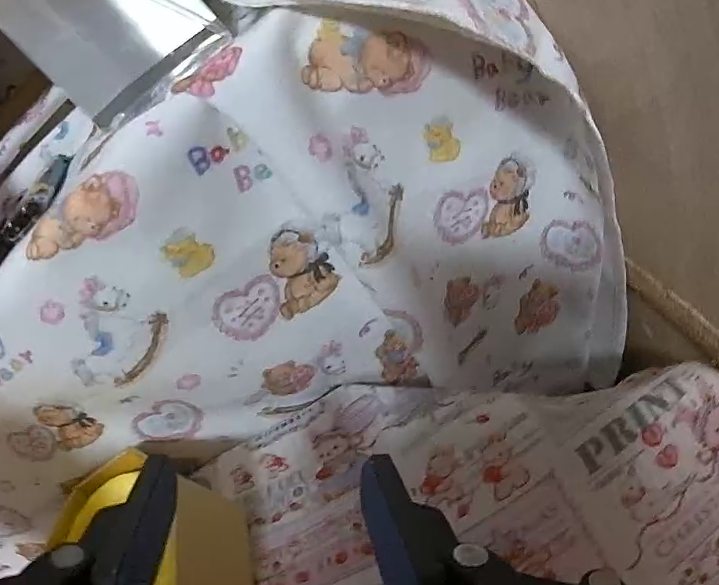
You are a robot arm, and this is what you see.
Q: So how far is the surface at x=490, y=465 from the surface at x=542, y=563? Measure in m.
A: 0.042 m
Q: Tell me the distance from the viewpoint to the surface at x=490, y=465. Measure in m.
A: Looks like 0.158 m.
Q: Is the surface at x=520, y=227 in excess of 0.1 m from the lens? Yes or no?
A: yes
Q: Which of the surface at x=378, y=78 or the surface at x=63, y=471 is the shorter distance from the camera?
A: The surface at x=378, y=78 is nearer.
